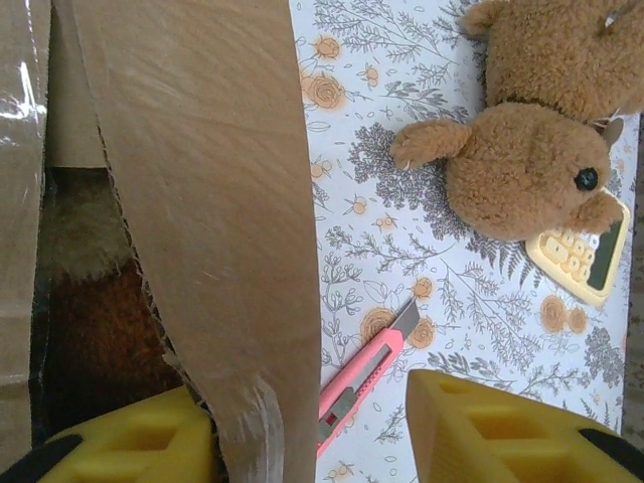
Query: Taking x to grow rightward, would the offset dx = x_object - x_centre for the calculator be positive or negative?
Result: Positive
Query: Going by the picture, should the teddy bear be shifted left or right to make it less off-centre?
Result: Left
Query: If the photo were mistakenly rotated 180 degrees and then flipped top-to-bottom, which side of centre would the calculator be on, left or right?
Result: Left
